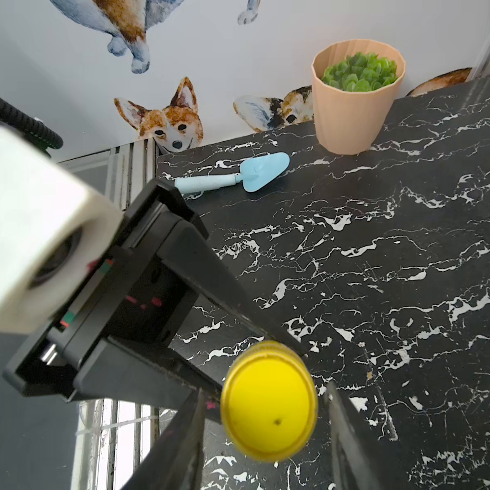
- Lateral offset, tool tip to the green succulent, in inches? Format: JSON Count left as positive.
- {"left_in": -5.0}
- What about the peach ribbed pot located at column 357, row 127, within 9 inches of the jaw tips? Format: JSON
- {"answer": false}
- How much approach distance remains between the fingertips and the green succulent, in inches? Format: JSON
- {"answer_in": 15.6}
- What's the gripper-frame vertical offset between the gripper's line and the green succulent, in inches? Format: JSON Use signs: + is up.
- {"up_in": 4.8}
